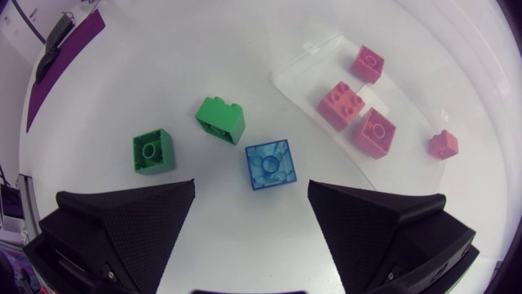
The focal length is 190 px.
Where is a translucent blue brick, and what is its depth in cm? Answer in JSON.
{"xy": [269, 156], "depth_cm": 13.2}
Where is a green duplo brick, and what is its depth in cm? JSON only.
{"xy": [152, 147], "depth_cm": 14.1}
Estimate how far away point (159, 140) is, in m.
0.149
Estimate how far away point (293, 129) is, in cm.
16.1
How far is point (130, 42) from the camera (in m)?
0.216
